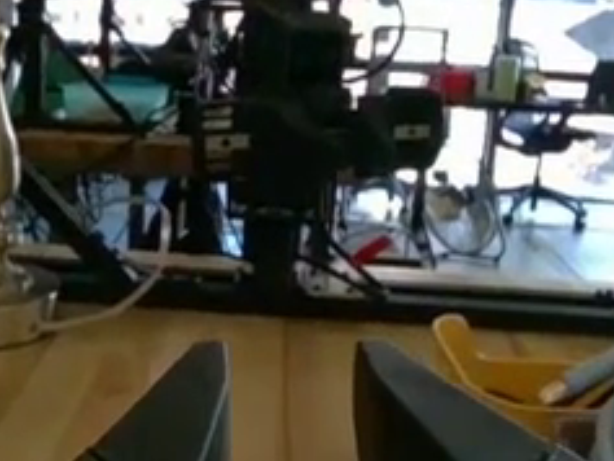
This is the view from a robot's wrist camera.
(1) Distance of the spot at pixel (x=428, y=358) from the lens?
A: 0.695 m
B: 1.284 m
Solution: A
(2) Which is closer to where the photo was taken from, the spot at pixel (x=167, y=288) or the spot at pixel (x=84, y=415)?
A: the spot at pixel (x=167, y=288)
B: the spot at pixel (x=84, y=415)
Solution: B
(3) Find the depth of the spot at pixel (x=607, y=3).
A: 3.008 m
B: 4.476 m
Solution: B
